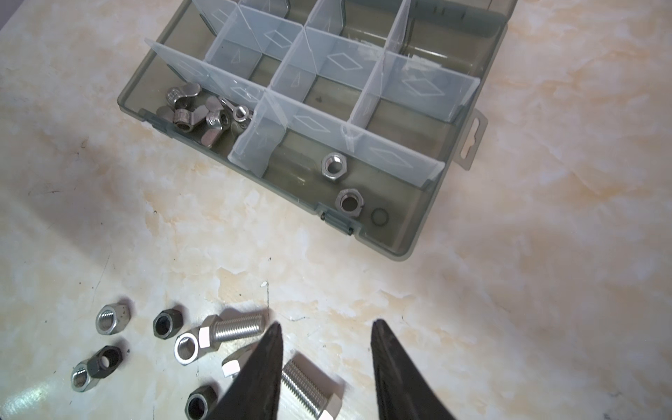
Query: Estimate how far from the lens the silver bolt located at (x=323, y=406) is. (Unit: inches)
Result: ~6.7 inches
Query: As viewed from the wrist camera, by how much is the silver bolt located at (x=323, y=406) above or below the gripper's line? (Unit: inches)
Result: 4.5 inches down
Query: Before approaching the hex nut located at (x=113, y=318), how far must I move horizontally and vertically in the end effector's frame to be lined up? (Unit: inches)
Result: 8.0 inches left / 4.3 inches down
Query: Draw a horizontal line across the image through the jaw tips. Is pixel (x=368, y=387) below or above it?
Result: below
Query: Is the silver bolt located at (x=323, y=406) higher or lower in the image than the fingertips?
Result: lower
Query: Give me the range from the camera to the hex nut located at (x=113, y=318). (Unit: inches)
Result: ~8.9 inches
